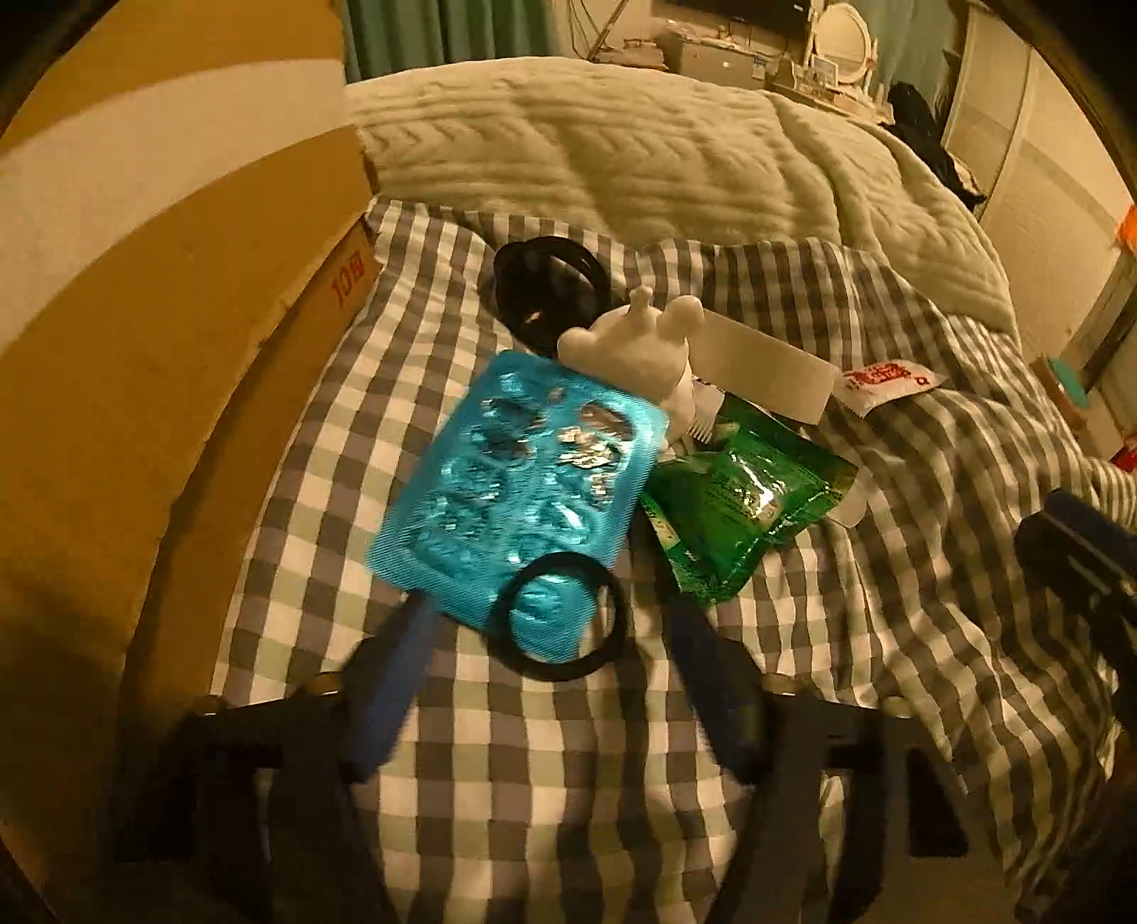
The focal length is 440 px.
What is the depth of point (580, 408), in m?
0.147
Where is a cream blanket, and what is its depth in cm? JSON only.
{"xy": [638, 163], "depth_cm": 21.5}
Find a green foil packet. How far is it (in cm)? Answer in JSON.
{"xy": [740, 498], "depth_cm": 13.9}
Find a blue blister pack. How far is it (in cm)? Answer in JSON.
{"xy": [519, 490], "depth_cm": 13.1}
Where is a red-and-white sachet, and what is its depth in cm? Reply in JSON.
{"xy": [888, 382], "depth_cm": 17.4}
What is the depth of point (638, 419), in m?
0.148
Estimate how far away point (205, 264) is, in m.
0.064
